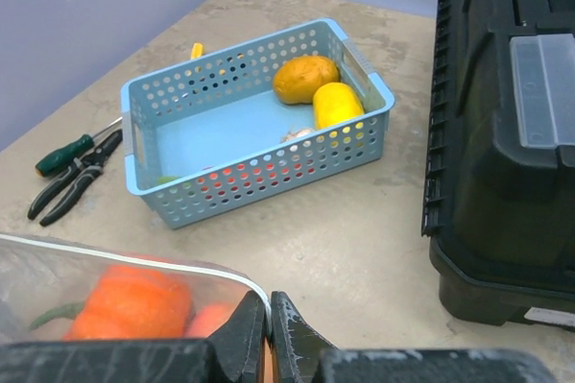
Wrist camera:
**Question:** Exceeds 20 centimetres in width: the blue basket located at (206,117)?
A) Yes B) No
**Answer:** A

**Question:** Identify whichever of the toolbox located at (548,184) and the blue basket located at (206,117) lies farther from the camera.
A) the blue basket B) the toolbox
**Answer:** A

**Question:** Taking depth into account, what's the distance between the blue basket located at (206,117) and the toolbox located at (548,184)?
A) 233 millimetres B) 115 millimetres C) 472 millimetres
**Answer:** C

